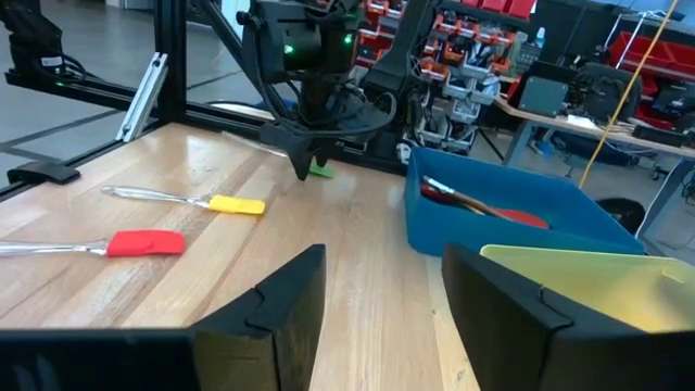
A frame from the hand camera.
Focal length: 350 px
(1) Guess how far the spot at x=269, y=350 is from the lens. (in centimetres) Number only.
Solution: 6
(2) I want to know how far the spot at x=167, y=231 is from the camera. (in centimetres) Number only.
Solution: 33
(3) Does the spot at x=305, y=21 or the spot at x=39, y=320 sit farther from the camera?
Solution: spot at x=305, y=21
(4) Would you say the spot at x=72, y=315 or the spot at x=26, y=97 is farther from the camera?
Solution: spot at x=26, y=97
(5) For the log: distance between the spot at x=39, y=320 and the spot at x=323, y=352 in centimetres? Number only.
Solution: 19
